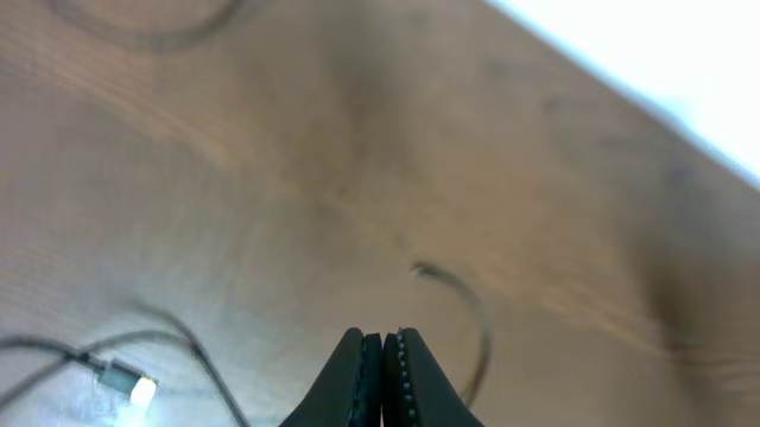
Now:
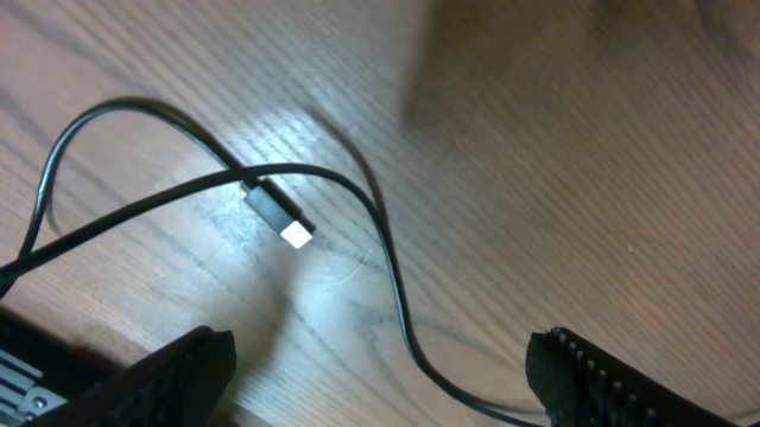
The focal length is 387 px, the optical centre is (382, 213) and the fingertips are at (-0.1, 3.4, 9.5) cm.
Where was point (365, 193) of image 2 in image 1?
[182, 338]
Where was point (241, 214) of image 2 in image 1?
[95, 396]
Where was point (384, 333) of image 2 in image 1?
out of view
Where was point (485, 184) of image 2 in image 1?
[261, 313]
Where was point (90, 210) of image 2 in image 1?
out of view
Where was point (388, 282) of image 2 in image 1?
[220, 402]
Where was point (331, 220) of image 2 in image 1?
[167, 369]
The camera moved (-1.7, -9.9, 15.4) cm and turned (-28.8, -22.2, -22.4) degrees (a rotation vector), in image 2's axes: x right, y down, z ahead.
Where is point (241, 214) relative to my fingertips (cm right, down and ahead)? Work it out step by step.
In image 1: (95, 396)
Lens distortion: small
Without the rotation = (95, 396) rotated by (28.8, 22.2, 22.4) degrees = (285, 109)
Shift in y = 109 - 214 = -105 px
Pixels from centre = 109 - 213 = -104 px
Depth = (focal length · move down - pixels from centre · move ahead) / shift = (387 · (-9.9) - (-104) · 15.4) / (-105) = (-3831.3 - (-1601.6)) / (-105) = -2229.7 / (-105) = 21.2 cm
Right of the camera = (x - centre x) · depth / focal length = (241 - 382) · 21.2 / 387 = -7.7 cm
Down from the camera = (y - centre y) · depth / focal length = (214 - 213) · 21.2 / 387 = 0.1 cm
Offset = (right, down, depth) - fingertips = (-7.7, 0.1, 21.2) - (-0.1, 3.4, 9.5) = (-7.6, -3.3, 11.7) cm
Between the fingers? no
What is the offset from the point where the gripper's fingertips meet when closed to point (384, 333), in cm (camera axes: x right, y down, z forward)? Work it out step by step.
In image 1: out of view, so can't triangulate
Depth by eye ≈ 23.9 cm
Right of the camera = (x - centre x) · depth / focal length = (384 - 382) · 23.9 / 387 = 0.1 cm
Down from the camera = (y - centre y) · depth / focal length = (333 - 213) · 23.9 / 387 = 7.4 cm
Offset = (right, down, depth) - fingertips = (0.1, 7.4, 23.9) - (-0.1, 3.4, 9.5) = (0.2, 4.0, 14.4) cm
Between the fingers? no
